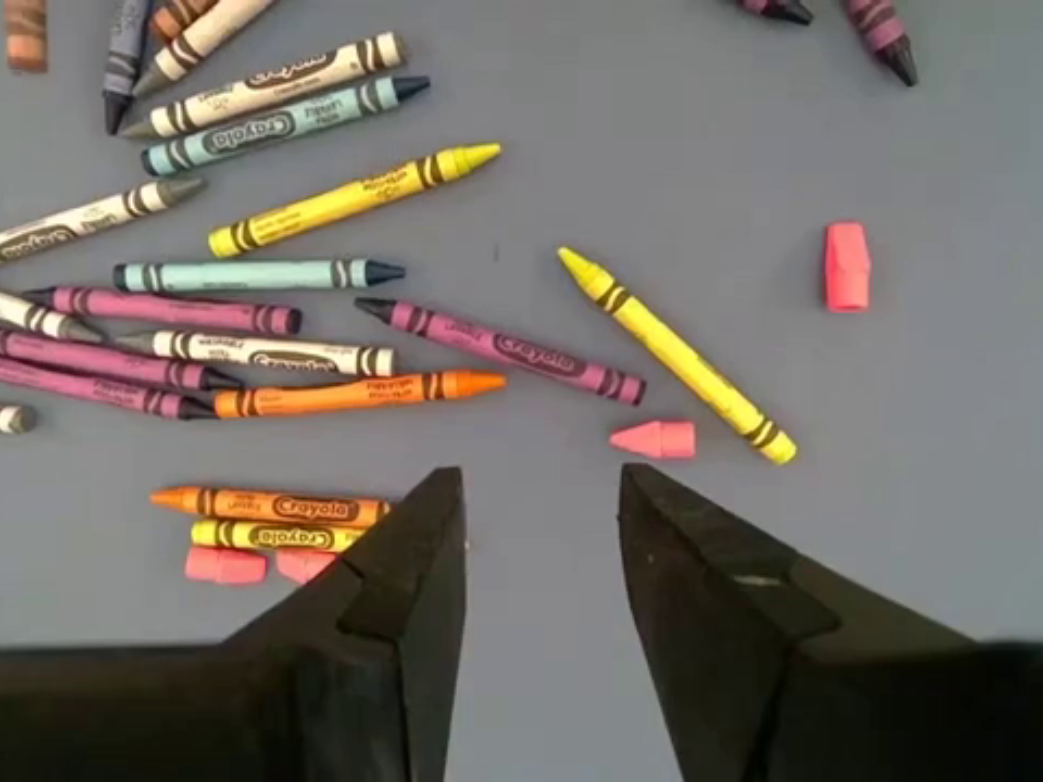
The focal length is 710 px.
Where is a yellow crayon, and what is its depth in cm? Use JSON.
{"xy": [611, 296], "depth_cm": 20.6}
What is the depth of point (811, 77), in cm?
19.5
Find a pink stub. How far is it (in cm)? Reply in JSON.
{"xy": [848, 253], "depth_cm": 19.6}
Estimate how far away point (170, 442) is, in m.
0.235
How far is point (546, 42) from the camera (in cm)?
20.1
